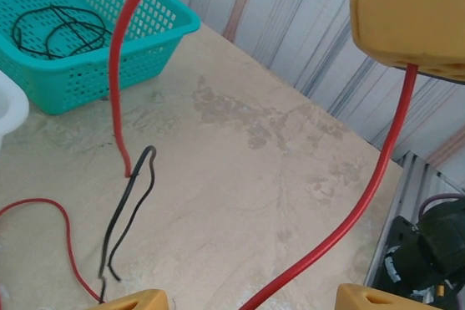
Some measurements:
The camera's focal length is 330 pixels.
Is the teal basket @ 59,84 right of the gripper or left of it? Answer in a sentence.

The answer is left.

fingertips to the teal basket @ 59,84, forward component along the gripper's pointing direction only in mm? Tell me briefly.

Around 291 mm forward.

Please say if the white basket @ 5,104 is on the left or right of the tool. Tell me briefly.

Should be left.

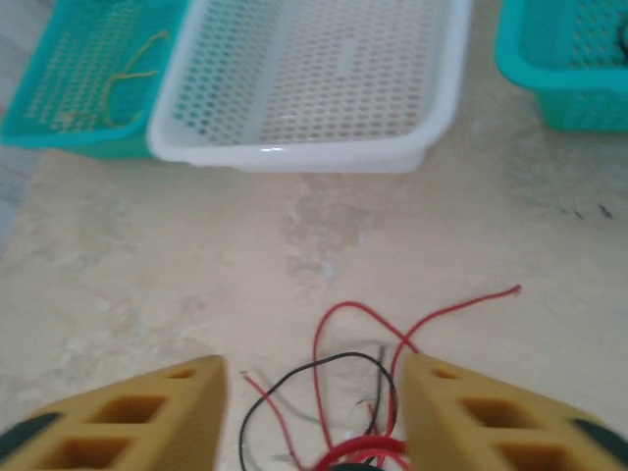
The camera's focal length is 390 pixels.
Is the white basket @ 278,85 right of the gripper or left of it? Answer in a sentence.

The answer is left.

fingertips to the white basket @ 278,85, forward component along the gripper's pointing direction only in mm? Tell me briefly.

Around 400 mm forward.

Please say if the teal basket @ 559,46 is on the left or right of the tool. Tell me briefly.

Should be right.

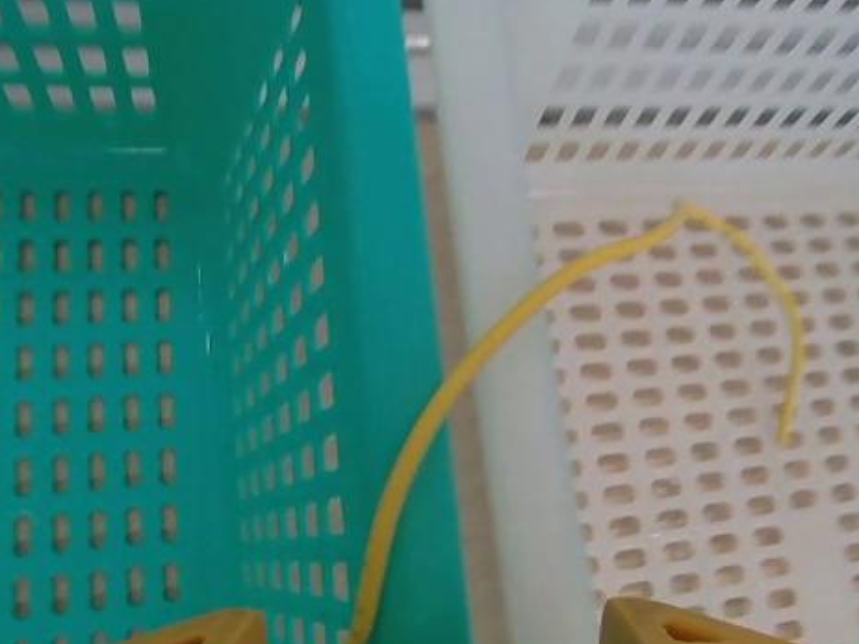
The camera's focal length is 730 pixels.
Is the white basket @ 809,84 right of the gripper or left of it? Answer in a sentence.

The answer is right.

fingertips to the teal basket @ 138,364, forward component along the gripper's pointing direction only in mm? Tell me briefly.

Around 107 mm forward.

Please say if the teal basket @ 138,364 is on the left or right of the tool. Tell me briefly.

Should be left.

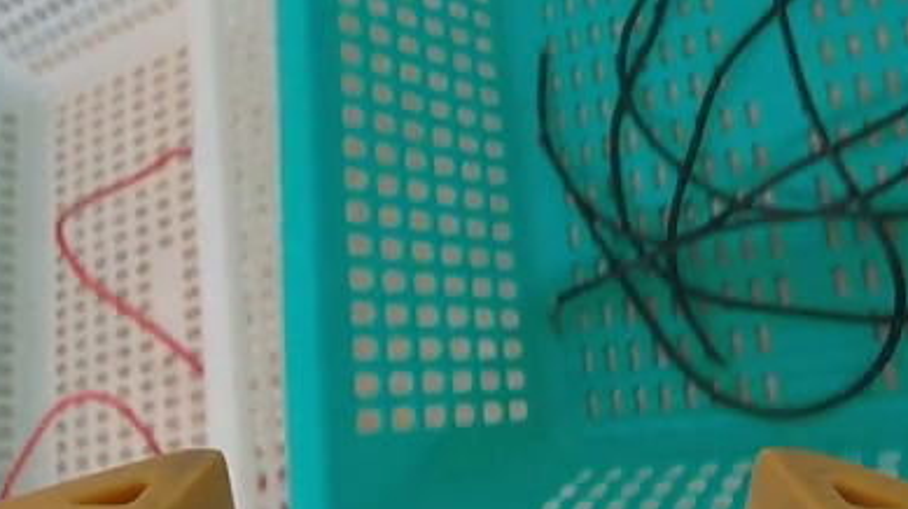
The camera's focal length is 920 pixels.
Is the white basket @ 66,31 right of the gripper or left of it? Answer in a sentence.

The answer is left.

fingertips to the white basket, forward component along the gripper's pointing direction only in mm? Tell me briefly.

Around 381 mm forward.

